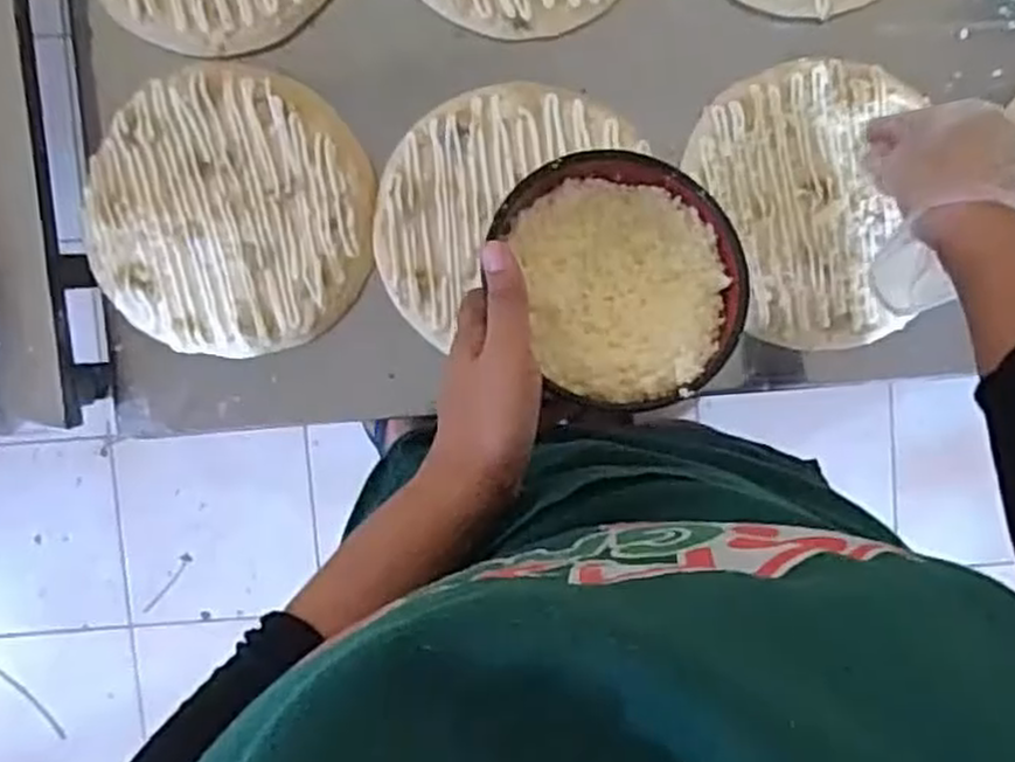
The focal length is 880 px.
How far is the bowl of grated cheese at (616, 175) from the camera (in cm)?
49.2
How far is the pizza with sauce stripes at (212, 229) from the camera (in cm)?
62.4
